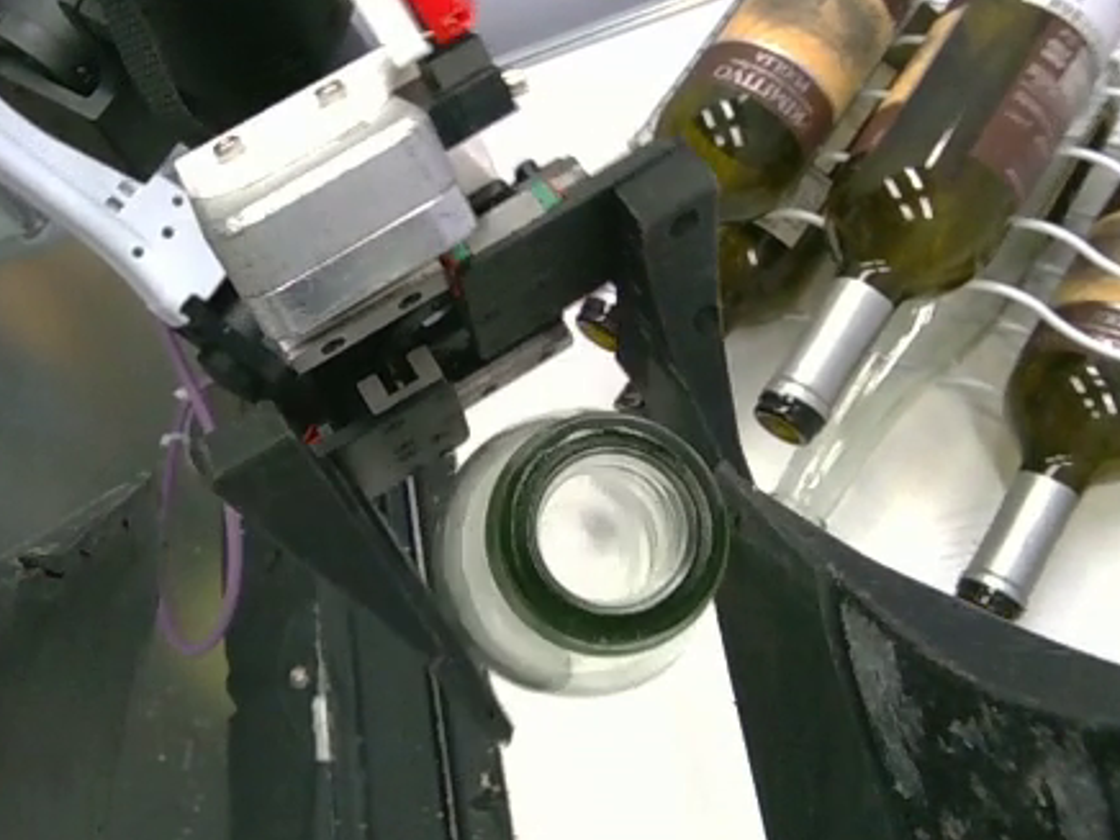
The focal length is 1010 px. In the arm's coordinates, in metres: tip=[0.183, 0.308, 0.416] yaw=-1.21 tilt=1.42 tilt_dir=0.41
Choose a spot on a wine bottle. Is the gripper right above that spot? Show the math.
Wine bottle: at (782, 68)
Where the gripper would land: (716, 820)
Gap right in the image: about 0.084 m
Gap up in the image: about 0.289 m
Image right, in the arm's axes = (cos(yaw), sin(yaw)) = (cos(-1.21), sin(-1.21)) = (0.353, -0.936)
Image up, in the arm's axes = (-sin(yaw), cos(yaw)) = (0.936, 0.353)
Move = gap right * image right + gap up * image up = 0.084 * (0.353, -0.936) + 0.289 * (0.936, 0.353) = (0.300, 0.023) m
Target = tip + move = (0.183, 0.308) + (0.300, 0.023) = (0.483, 0.331) m
Distance to move = sqrt(0.300^2 + 0.023^2) = 0.301 m
Lined up (within 0.02 m)? 0.301 >= 0.02, so no
